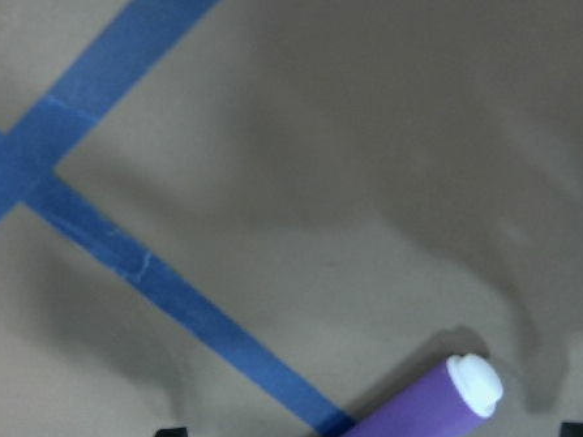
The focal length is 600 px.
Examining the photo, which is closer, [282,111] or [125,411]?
[282,111]

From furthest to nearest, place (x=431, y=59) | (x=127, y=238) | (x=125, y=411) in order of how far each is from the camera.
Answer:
(x=125, y=411)
(x=127, y=238)
(x=431, y=59)

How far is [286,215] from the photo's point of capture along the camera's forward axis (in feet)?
0.412

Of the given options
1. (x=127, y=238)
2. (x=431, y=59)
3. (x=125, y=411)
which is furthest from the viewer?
(x=125, y=411)

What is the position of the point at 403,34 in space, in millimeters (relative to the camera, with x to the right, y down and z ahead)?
(20, -33, 106)

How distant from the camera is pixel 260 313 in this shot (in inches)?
5.47

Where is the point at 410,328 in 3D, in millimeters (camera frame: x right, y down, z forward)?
(28, 26, 139)

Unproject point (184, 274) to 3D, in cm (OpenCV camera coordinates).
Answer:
(-2.3, 1.2, 13.4)

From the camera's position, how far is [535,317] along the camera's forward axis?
0.137m

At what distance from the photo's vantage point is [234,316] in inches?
5.49

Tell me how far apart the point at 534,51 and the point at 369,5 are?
31mm

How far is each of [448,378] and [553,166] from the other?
52 mm

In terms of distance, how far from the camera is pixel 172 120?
0.116 meters

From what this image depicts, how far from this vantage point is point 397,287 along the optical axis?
134 millimetres

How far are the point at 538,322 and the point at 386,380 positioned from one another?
39 mm

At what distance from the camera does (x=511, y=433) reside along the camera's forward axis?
0.156 m

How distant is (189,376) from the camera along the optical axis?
0.149 metres

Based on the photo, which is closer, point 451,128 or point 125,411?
point 451,128

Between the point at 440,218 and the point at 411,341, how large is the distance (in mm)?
34

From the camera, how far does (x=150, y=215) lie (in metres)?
0.127

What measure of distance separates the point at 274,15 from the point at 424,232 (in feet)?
0.176

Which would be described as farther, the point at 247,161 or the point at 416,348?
the point at 416,348

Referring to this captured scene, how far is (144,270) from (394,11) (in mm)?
75
